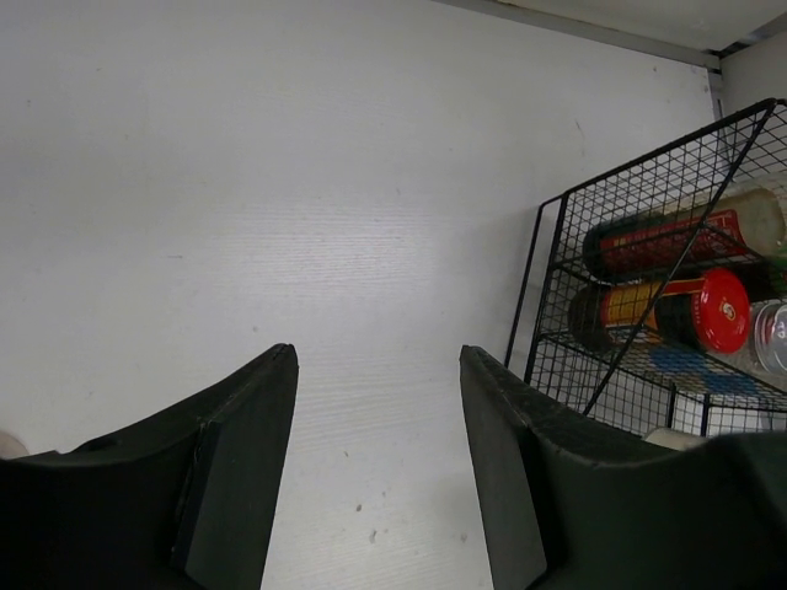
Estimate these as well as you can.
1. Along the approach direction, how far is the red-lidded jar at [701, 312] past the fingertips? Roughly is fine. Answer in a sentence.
The fingertips would come level with the red-lidded jar at [701, 312] after a forward move of 0.13 m.
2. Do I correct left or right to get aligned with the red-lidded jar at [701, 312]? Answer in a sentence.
Aligning the TCP with the red-lidded jar at [701, 312] requires a shift to the right.
